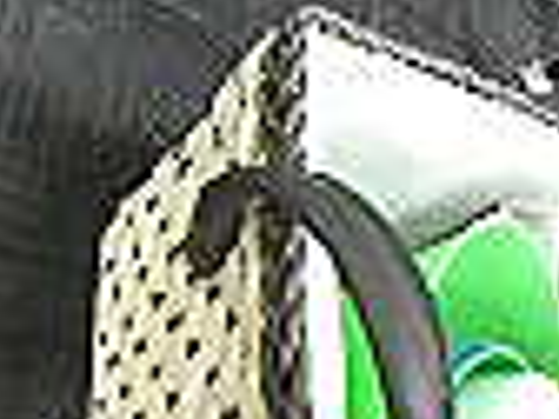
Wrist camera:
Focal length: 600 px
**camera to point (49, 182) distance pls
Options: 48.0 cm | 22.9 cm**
48.0 cm

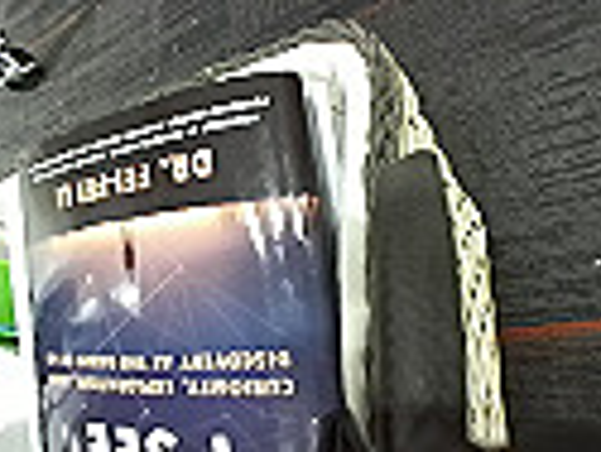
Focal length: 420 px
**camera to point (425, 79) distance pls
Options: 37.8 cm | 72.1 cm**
37.8 cm

